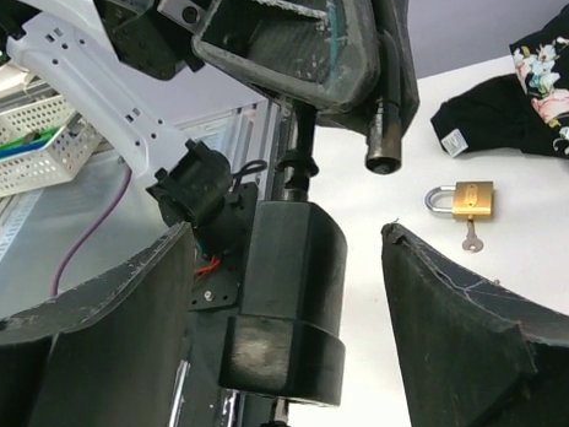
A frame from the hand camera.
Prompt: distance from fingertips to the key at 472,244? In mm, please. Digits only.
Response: 391

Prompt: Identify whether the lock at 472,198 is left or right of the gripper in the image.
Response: right

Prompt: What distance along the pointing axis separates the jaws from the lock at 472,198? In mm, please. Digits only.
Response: 224

